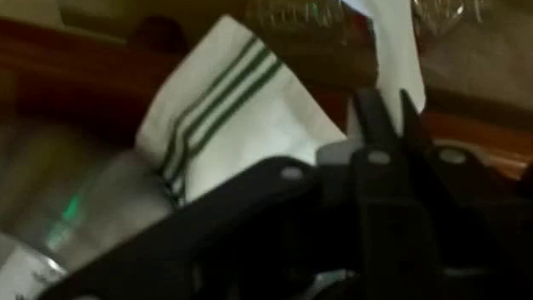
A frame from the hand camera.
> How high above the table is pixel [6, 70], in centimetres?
~14.4 cm
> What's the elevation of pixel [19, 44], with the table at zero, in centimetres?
~11.9 cm
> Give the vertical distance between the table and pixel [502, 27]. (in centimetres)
~0.0 cm
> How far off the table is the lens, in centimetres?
~41.3 cm
